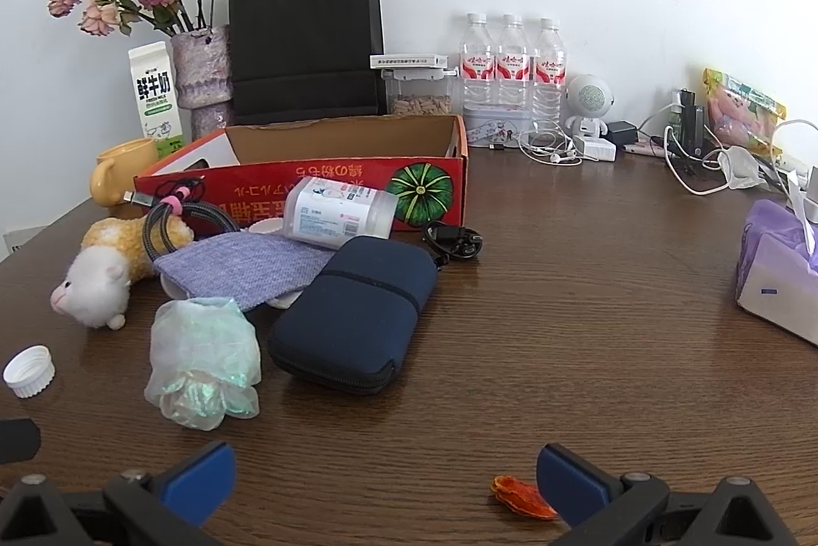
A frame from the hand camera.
The navy case — how wide is it in reality, in millimetres? Digits only.
67
Figure out whether the bag seen at [304, 27] or the navy case is nearer the camera.
navy case
